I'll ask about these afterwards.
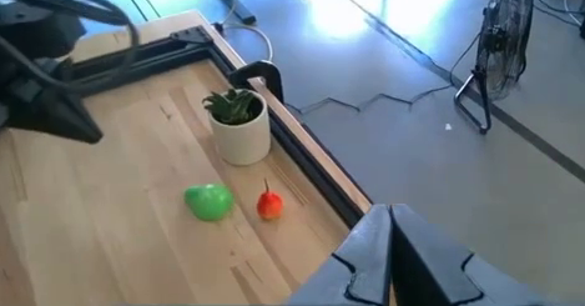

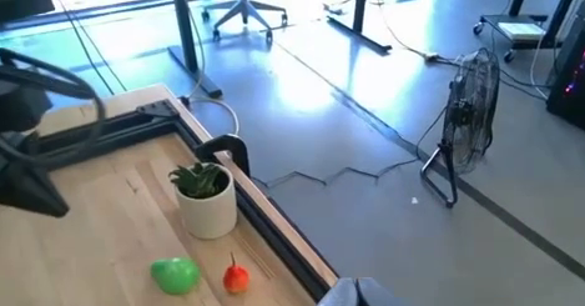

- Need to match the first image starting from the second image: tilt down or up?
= down
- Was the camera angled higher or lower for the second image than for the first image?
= higher
